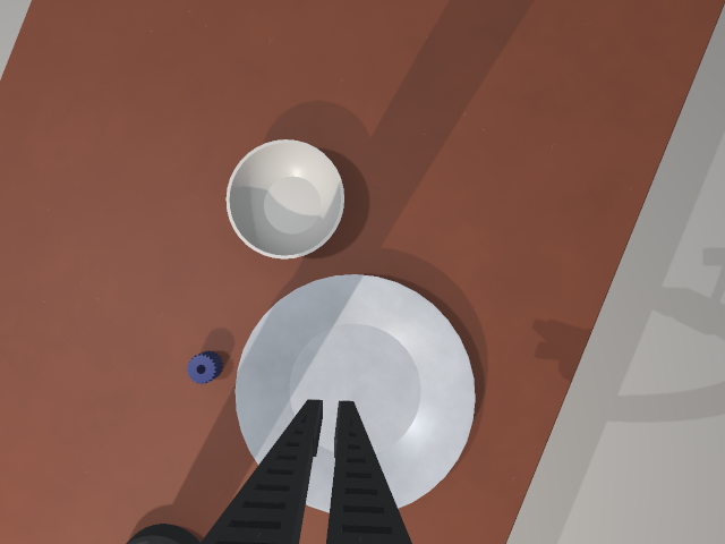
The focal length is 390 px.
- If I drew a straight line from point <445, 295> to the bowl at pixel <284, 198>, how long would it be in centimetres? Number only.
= 17.8
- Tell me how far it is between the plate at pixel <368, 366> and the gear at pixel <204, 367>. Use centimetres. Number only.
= 15.8
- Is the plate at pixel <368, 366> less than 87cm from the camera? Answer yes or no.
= yes
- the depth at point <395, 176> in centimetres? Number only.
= 36.7
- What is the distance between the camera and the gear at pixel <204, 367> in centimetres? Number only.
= 37.1
